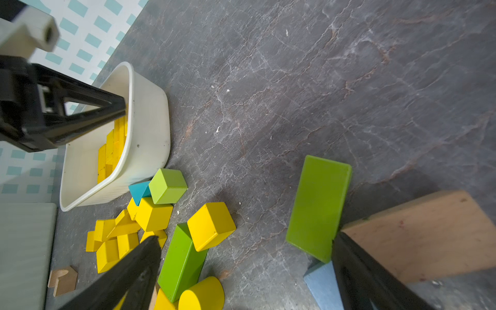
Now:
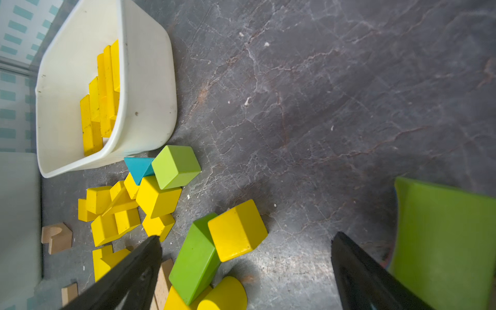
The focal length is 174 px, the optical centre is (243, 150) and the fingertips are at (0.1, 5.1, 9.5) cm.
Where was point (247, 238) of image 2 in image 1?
[214, 225]
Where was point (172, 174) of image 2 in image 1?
[163, 189]
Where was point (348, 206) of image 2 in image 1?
[287, 192]
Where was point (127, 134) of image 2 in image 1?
[131, 161]
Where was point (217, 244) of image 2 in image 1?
[193, 237]
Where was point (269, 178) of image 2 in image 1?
[234, 183]
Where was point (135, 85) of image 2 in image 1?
[138, 126]
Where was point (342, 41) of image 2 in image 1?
[270, 82]
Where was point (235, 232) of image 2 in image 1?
[206, 222]
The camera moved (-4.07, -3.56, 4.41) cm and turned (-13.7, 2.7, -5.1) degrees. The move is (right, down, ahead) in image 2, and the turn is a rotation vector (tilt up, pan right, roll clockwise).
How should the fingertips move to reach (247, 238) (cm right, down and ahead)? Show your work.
Same point in image 1: (214, 225)
Lens distortion: small
With the camera's turn undone = (214, 225) rotated by (13.7, -2.7, 5.1) degrees = (203, 177)
Disparity in y = 177 - 238 = -61 px
Pixels from centre = 177 - 150 = 27 px
Depth = (focal length × move down - pixels from centre × move ahead) / disparity = (174 × (-3.56) - 27 × 4.41) / (-61) = (-619.44 - 119.07) / (-61) = -738.51 / (-61) = 12.1 cm
Right of the camera ≈ 0.3 cm
Down from the camera ≈ 5.8 cm
Offset = (right, down, depth) - fingertips = (0.3, 5.8, 12.1) - (0.1, 5.1, 9.5) = (0.2, 0.7, 2.6) cm
Would the fingertips close on that exact spot? no
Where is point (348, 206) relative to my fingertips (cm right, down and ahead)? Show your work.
Same point in image 1: (287, 192)
Lens distortion: small
With the camera's turn undone = (287, 192) rotated by (13.7, -2.7, 5.1) degrees = (275, 153)
Disparity in x = 275 - 348 = -73 px
Pixels from centre = 275 - 243 = 32 px
Depth = (focal length × move right - pixels from centre × move ahead) / disparity = (174 × (-4.07) - 32 × 4.41) / (-73) = (-708.18 - 141.12) / (-73) = -849.3 / (-73) = 11.6 cm
Right of the camera ≈ 7.0 cm
Down from the camera ≈ 3.5 cm
Offset = (right, down, depth) - fingertips = (7.0, 3.5, 11.6) - (0.1, 5.1, 9.5) = (6.9, -1.6, 2.1) cm
Would the fingertips close on that exact spot? no
